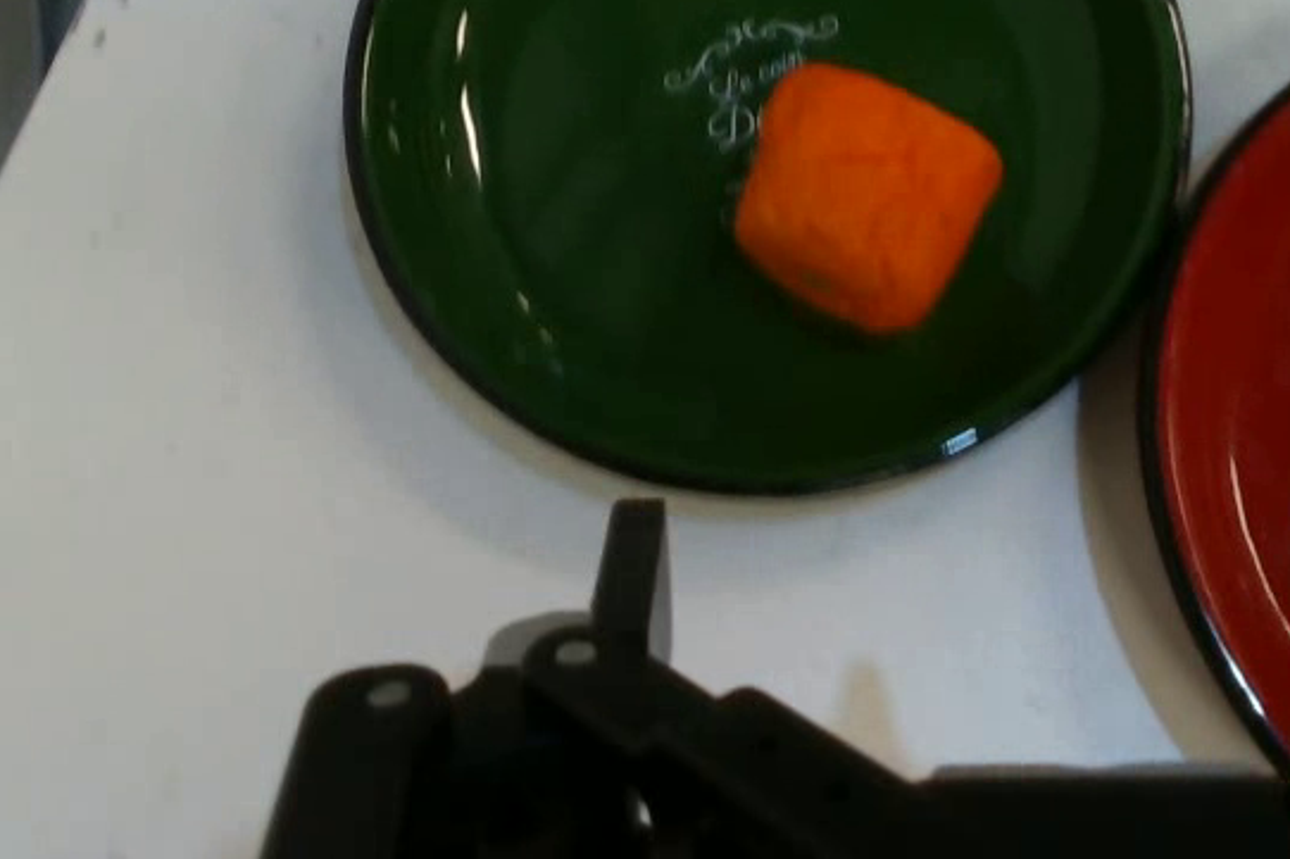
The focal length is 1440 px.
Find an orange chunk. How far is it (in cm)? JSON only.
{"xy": [872, 186], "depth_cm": 34.6}
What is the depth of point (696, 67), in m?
0.417
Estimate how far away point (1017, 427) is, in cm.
37.8
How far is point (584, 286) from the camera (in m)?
0.395
